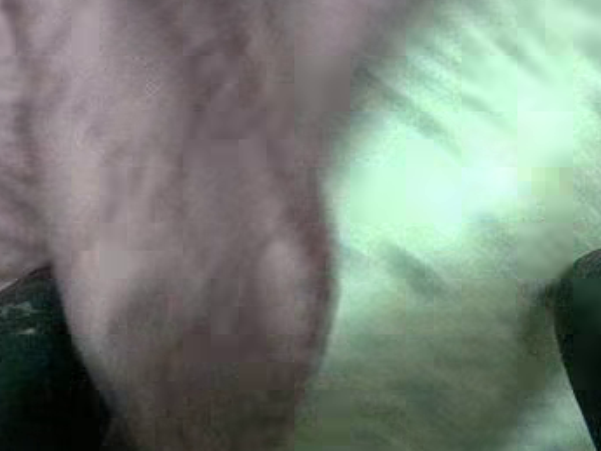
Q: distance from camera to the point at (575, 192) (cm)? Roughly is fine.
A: 10
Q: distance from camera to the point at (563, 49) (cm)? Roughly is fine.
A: 10
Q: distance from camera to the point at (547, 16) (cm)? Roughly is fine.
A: 9
